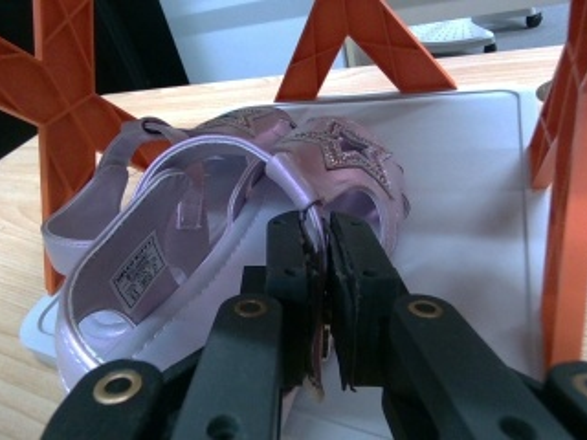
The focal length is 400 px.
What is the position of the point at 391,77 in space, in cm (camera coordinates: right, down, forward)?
(7.2, -10.5, 29.6)

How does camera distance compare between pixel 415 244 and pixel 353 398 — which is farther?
pixel 415 244

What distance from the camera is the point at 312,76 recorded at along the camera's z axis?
0.317 metres

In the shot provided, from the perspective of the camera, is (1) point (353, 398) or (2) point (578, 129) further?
(1) point (353, 398)

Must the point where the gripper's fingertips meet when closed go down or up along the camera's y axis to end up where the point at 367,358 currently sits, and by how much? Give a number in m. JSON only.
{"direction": "down", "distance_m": 0.021}

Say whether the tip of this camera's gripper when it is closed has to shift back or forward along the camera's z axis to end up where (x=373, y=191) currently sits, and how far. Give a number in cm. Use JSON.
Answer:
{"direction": "forward", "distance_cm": 2.5}

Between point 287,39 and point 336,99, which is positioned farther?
point 287,39

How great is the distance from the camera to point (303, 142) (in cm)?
13.8

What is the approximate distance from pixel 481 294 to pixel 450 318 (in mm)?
102

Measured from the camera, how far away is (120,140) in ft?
0.592

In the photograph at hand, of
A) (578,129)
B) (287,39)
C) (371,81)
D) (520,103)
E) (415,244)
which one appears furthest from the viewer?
(287,39)

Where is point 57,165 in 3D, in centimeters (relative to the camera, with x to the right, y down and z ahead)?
(-12.8, -2.9, 21.2)

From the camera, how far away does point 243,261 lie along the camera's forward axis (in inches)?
5.66

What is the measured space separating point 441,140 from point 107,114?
0.204 meters

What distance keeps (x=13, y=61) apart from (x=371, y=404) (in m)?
0.223

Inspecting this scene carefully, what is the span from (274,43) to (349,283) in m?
1.570

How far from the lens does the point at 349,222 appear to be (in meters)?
0.101

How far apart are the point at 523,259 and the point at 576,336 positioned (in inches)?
2.24

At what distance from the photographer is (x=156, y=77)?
5.213 feet

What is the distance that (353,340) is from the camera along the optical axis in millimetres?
78

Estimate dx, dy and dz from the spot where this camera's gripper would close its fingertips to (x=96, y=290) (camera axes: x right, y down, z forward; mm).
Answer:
(-64, 14, 3)

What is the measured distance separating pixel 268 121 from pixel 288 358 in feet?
0.365

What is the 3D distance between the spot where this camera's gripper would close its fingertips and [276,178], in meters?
0.021

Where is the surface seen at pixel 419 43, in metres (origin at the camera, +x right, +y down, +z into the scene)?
(0.086, -0.122, 0.275)

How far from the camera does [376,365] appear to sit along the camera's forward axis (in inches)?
3.10

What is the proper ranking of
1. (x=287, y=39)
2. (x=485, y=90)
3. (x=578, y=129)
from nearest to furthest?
(x=578, y=129), (x=485, y=90), (x=287, y=39)

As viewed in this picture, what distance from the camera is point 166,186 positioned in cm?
13.9
